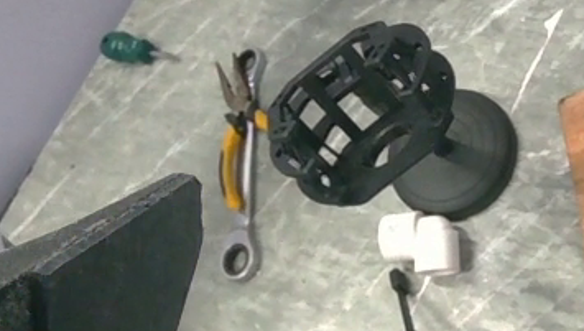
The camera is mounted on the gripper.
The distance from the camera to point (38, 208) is 85.2 centimetres.
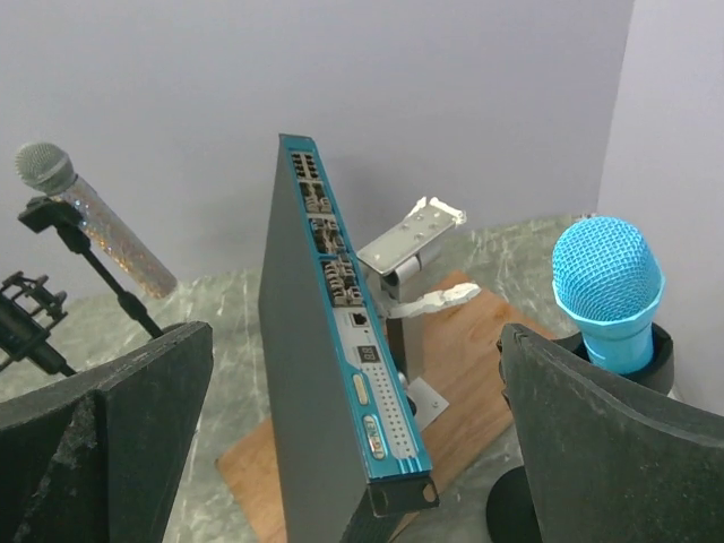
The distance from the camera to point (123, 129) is 68.1 centimetres.
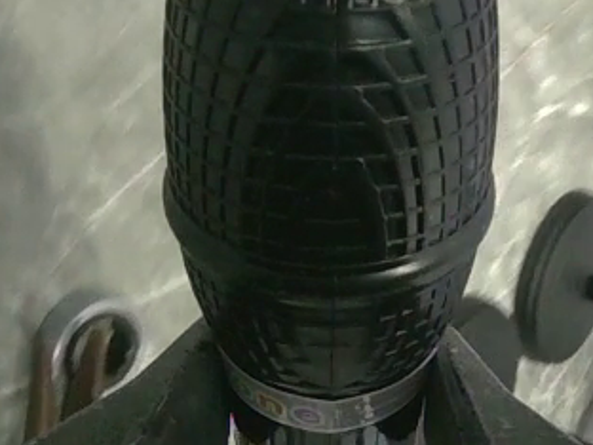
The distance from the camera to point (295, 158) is 9.6 centimetres.
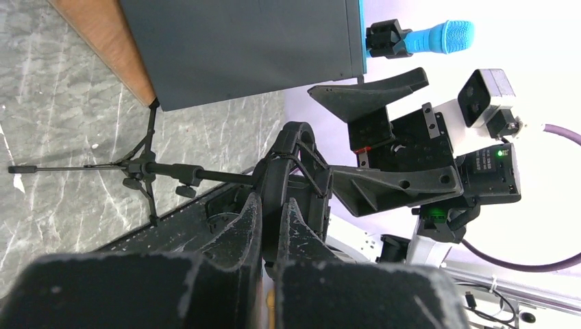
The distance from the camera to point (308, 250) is 8.1 centimetres.
